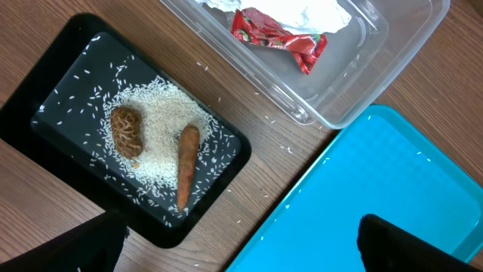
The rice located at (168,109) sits 13 inches from the camera.
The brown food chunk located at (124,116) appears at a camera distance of 12 inches.
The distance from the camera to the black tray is 13 inches.
